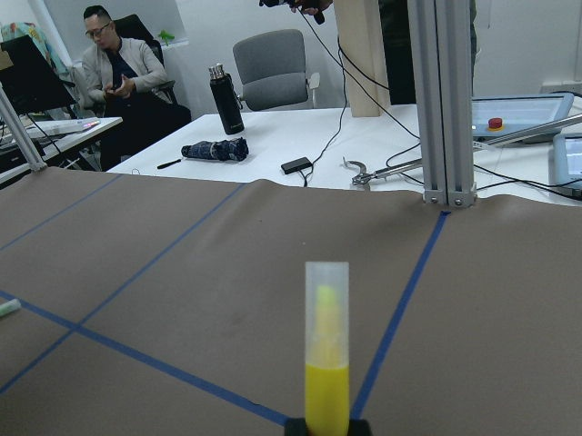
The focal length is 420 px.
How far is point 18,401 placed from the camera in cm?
47.9

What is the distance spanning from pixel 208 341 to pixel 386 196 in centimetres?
35.1

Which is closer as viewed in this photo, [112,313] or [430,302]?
[430,302]

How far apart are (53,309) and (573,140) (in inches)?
38.41

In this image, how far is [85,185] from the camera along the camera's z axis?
1056 millimetres

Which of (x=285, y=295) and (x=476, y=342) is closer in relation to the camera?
(x=476, y=342)

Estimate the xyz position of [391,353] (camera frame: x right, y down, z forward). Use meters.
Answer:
(0.099, 0.135, 0.413)

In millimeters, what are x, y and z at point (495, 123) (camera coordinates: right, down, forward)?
(459, -209, 945)

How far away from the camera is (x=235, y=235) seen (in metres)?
0.675

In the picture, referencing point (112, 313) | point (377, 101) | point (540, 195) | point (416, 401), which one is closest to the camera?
point (416, 401)

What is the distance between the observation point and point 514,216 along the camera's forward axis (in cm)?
54.5

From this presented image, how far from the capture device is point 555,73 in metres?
2.121

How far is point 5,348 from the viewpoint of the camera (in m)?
0.568

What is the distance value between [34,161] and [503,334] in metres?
1.271

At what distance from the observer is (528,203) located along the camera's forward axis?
56.1cm

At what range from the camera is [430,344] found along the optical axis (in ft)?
1.350

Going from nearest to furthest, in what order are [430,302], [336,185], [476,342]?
[476,342], [430,302], [336,185]

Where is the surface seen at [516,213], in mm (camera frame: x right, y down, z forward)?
(296, -3, 549)

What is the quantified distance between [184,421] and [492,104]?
102.4 centimetres

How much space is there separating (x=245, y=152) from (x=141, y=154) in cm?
49.0

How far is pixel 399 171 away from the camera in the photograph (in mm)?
908

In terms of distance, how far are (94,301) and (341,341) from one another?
1.842ft
